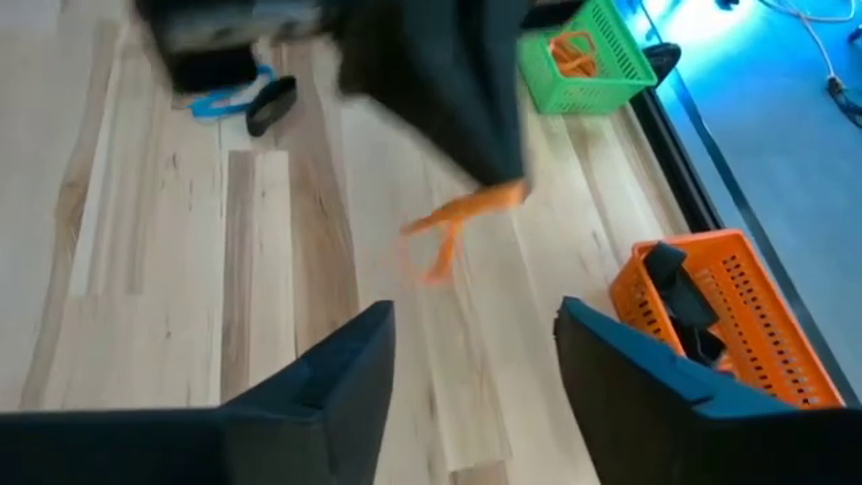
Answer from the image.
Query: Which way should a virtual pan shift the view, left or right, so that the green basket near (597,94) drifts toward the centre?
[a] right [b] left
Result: [a] right
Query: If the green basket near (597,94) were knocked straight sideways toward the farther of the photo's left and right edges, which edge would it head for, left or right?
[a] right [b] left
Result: [b] left
